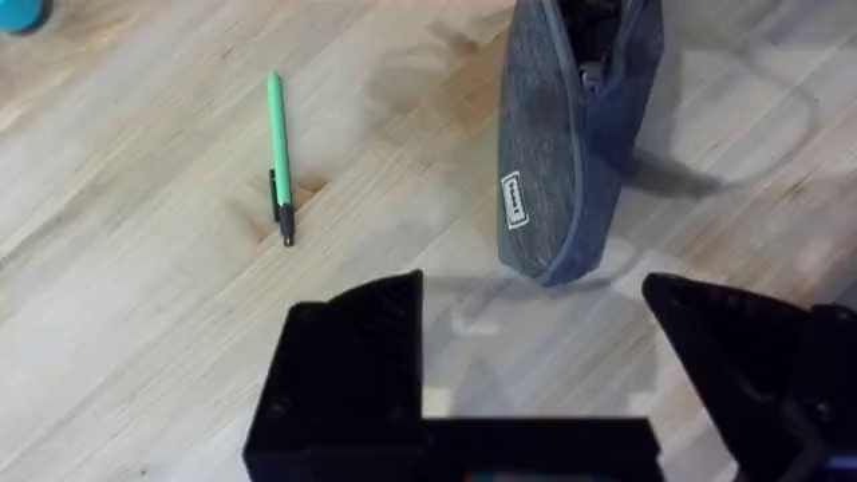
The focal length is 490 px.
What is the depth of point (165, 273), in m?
0.388
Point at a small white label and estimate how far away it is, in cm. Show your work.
Location: (513, 198)
Opposite edges: (510, 174), (519, 227)
Size in pixels = √((519 − 510)² + (227 − 174)²) = 54 px
True size ≈ 3.7 cm
Distance = focal length × true size ÷ size in pixels = 490 × 3.7 ÷ 54 = 33.6 cm
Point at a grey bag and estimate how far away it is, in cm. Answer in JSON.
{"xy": [576, 147], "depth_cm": 28.7}
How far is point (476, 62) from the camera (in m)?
0.397
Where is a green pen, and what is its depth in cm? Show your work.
Location: (281, 185)
Opposite edges: (270, 73), (286, 246)
Size in pixels = √((286 − 270)² + (246 − 73)²) = 174 px
True size ≈ 14.5 cm
Distance = focal length × true size ÷ size in pixels = 490 × 14.5 ÷ 174 = 40.8 cm
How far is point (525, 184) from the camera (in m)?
0.322
